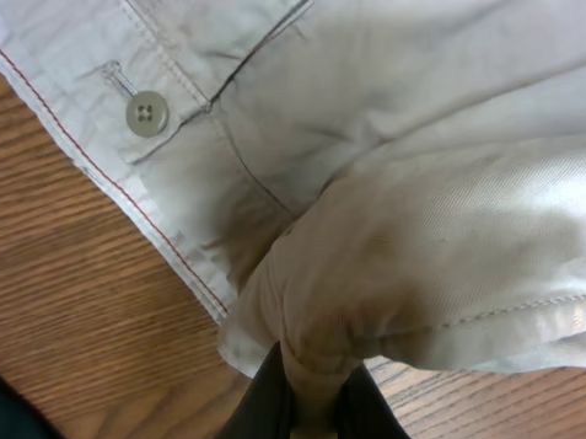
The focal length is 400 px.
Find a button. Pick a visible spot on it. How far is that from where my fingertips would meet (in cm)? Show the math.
Where the fingertips would meet: pixel (312, 363), depth ≈ 9.5 cm
Button: pixel (146, 108), depth ≈ 16.4 cm
Ahead = object depth − fingertip depth = 16.4 − 9.5 = 6.9 cm
Right of the fingertips ≈ -6.9 cm
Down from the fingertips ≈ -8.1 cm
Total distance = √(ahead² + right² + down²) = √(6.9² + (-6.9)² + (-8.1)²) = 12.7 cm
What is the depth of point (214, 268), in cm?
18.1
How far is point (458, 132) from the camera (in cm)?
16.5
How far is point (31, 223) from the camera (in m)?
0.174
